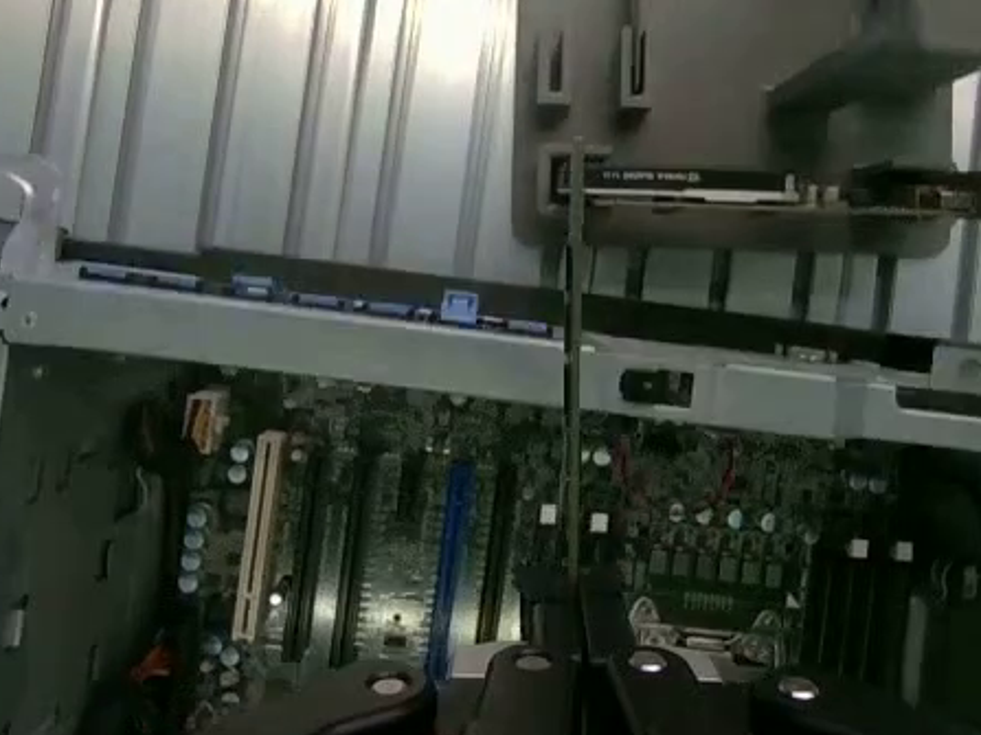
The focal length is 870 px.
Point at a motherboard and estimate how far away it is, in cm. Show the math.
Position in the image: (365, 521)
Edge pixels: (174, 553), (896, 495)
Size in the image = sqrt((896 - 174)^2 + (553 - 495)^2) = 724 px
Physical size: about 31.8 cm
Distance from the camera = focal length * physical size / size in the image = 870 * 31.8 / 724 = 38.2 cm
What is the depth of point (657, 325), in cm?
38.9
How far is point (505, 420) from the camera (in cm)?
38.0
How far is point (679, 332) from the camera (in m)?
0.389
